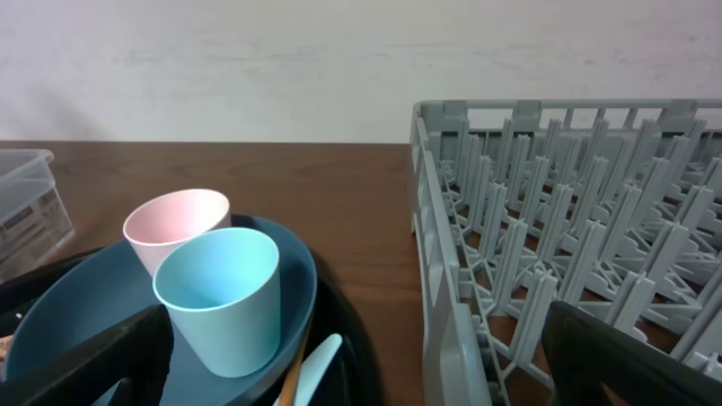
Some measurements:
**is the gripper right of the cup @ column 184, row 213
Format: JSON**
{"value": true}

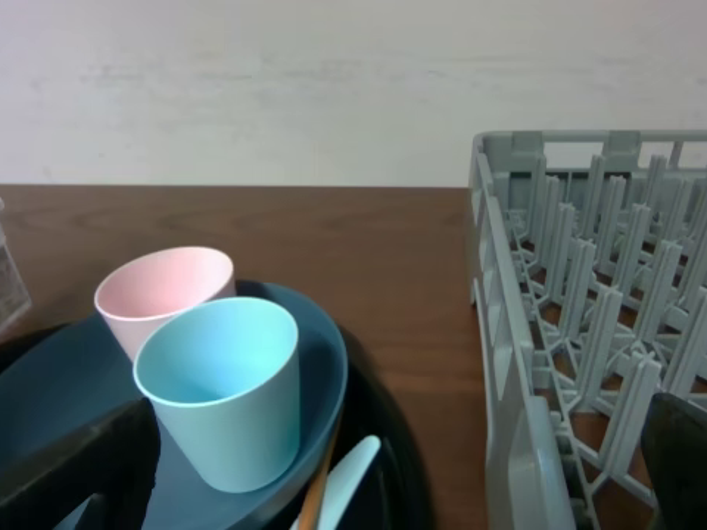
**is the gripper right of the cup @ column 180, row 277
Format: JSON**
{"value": true}

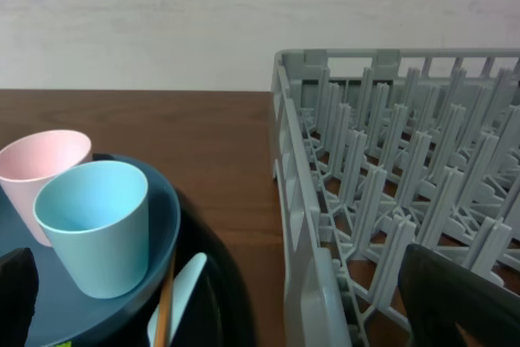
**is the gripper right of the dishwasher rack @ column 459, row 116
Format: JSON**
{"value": false}

